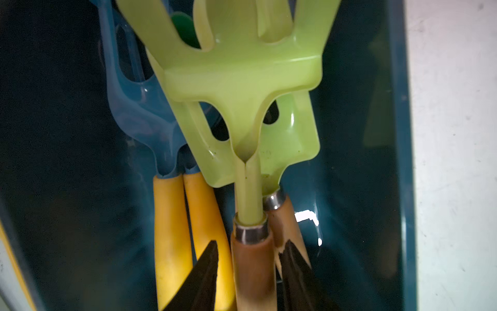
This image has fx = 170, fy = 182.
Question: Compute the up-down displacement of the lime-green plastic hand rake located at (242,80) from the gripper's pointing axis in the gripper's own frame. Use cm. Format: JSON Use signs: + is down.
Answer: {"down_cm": -8.0}

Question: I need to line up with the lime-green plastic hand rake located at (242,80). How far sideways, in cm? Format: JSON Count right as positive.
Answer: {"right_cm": -0.3}

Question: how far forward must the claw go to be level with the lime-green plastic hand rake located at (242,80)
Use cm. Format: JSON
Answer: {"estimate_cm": 1.8}

